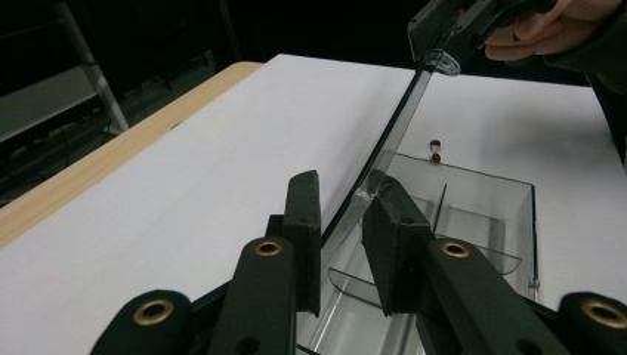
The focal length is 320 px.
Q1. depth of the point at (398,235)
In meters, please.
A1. Roughly 0.074 m from the viewpoint.

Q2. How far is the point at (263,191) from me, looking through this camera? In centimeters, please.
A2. Somewhere near 32.5 cm.

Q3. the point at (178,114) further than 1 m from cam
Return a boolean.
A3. False

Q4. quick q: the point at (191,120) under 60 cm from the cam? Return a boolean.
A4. True

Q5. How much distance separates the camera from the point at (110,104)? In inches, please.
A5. Somewhere near 62.1 in.

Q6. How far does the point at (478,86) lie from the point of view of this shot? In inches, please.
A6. The point at (478,86) sits about 18.3 in away.

